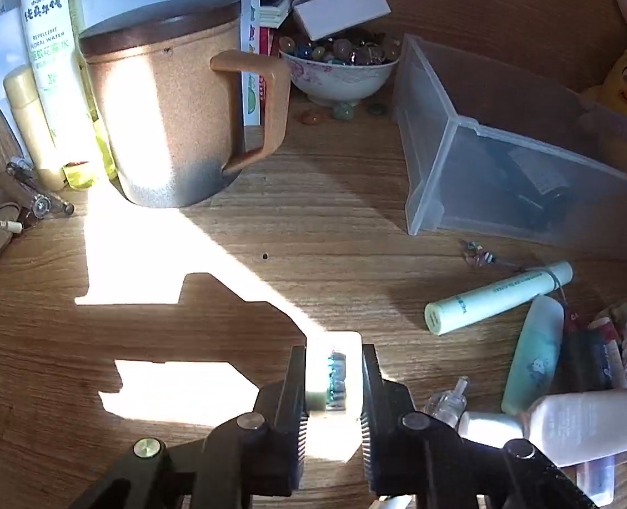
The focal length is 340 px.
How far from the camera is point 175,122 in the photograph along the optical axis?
15.2 cm

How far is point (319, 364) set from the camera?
97mm

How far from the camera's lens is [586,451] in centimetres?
8.9

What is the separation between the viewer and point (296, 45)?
244 mm

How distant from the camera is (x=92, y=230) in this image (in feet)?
0.614

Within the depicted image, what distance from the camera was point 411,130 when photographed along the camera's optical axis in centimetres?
20.9

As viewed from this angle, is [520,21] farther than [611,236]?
Yes

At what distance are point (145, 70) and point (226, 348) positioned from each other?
13.2cm

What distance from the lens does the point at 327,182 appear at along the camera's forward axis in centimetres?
22.1

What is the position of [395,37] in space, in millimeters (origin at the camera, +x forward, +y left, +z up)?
(301, -82, 232)

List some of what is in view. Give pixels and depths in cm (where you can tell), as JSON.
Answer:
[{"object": "pale green tube", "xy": [499, 297], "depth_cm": 15.3}, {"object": "small white packet", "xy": [335, 374], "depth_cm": 9.6}, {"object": "spray bottle", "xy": [49, 50]}, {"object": "wooden desk", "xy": [235, 222], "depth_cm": 19.5}, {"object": "brown lidded mug", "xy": [169, 111], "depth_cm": 14.5}]

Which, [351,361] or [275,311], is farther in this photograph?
[275,311]

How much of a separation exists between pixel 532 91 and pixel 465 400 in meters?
0.287

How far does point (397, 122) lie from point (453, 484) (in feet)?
0.917

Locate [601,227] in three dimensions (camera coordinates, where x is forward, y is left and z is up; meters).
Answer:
(0.173, -0.197, 0.022)

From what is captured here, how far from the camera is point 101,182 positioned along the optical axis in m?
0.216

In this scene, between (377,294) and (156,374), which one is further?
(377,294)

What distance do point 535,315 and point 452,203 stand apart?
0.076 m
